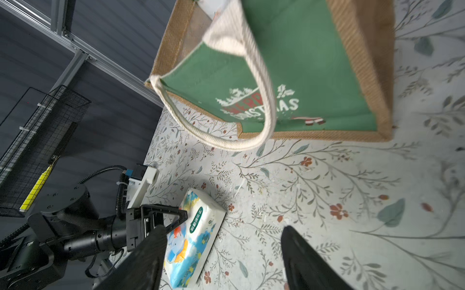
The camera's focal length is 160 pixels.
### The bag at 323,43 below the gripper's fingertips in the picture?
no

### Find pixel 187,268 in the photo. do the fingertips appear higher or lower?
higher

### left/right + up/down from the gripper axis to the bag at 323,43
right by 7.1 centimeters / up by 9.5 centimeters

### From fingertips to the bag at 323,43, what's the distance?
roughly 14.1 centimeters

